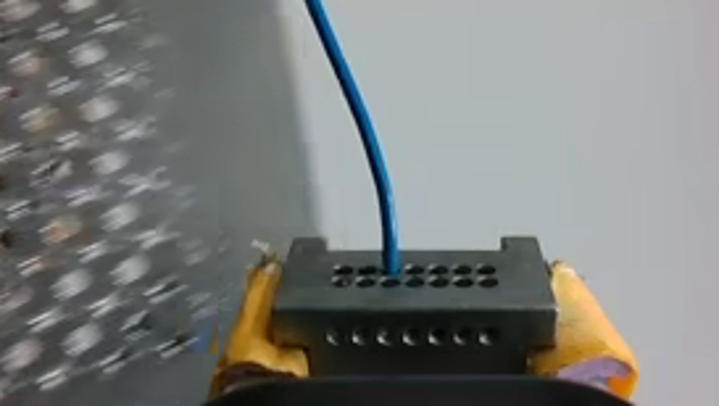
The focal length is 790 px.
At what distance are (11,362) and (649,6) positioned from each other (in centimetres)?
29.9

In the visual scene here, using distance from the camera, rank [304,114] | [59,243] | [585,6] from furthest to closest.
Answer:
[585,6] > [304,114] > [59,243]

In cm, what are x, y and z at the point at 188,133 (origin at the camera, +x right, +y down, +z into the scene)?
(-6.4, -2.6, 30.2)

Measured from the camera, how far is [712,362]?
35.4 cm

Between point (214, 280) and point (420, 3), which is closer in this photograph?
point (214, 280)

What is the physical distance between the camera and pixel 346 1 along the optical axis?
32.4cm

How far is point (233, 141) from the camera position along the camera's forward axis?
306 millimetres

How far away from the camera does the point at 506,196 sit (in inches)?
13.21

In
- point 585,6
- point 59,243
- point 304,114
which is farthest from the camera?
point 585,6

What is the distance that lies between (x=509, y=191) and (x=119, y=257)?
0.16 meters

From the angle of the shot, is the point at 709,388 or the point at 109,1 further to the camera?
the point at 709,388

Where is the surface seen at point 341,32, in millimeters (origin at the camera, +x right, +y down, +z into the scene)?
(-7, -69, 323)

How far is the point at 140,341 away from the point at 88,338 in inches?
0.70

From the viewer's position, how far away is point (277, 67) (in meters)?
0.31

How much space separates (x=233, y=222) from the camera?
30.4 centimetres

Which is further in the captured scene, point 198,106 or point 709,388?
point 709,388

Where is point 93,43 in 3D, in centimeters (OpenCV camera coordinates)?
(-9.7, -5.8, 29.6)

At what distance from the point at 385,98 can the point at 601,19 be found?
0.11m

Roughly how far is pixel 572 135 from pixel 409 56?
81mm

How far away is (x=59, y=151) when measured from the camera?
11.47 inches

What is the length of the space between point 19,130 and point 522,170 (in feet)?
0.65

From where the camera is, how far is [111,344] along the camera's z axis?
0.29 m

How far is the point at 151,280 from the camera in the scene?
0.30 meters
